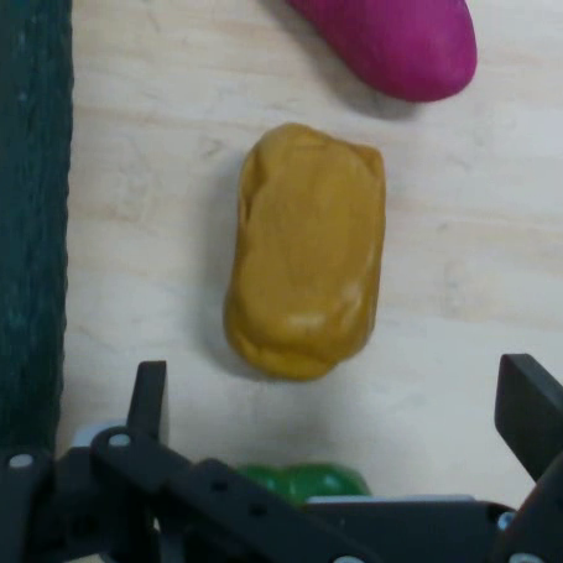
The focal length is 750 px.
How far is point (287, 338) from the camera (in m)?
0.242
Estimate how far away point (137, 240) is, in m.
0.286
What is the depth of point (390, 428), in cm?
27.6
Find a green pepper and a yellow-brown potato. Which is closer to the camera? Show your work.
Green pepper: at (301, 479), depth ≈ 22.2 cm
Yellow-brown potato: at (307, 253), depth ≈ 24.6 cm
Comparison: 22.2 < 24.6
Closer: green pepper
